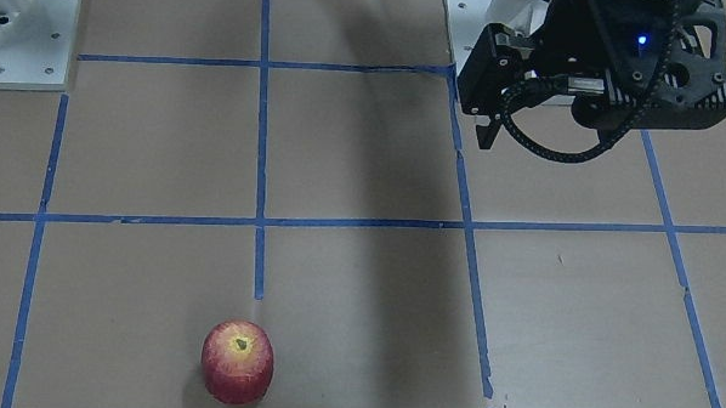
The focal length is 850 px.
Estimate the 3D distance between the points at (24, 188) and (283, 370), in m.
0.379
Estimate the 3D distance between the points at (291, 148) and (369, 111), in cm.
11.3
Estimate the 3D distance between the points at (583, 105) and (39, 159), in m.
0.729
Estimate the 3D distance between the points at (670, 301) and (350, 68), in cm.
48.8
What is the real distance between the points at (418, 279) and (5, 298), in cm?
44.9
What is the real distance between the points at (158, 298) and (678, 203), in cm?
62.0
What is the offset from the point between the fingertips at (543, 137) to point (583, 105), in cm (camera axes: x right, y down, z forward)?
-2.2, 1.3, -16.9
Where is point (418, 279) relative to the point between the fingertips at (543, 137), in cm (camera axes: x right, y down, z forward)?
-5.5, 9.9, 32.5
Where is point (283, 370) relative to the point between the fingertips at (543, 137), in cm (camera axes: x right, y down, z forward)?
-20.3, 19.5, 26.6
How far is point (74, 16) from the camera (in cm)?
111.1
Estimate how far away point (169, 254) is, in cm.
94.3
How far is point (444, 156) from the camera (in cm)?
103.2
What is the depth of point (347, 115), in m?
1.053
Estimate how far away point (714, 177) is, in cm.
103.6
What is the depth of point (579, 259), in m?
0.967
